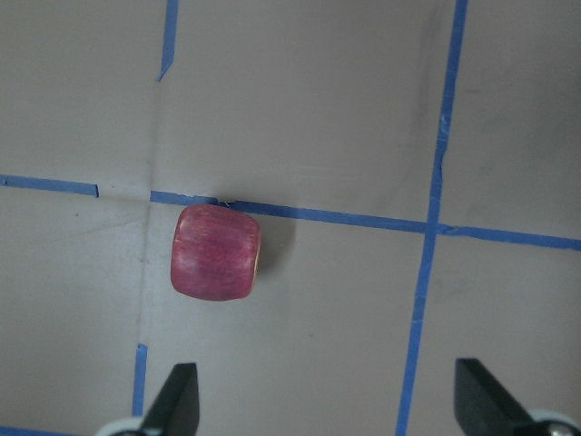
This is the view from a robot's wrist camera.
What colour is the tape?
Dark blue
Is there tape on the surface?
Yes, there are strips of tape on the surface.
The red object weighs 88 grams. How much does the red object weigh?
88 grams
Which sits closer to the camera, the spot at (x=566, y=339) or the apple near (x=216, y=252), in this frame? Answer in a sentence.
Pretty sure it's the apple near (x=216, y=252).
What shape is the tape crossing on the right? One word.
Cross
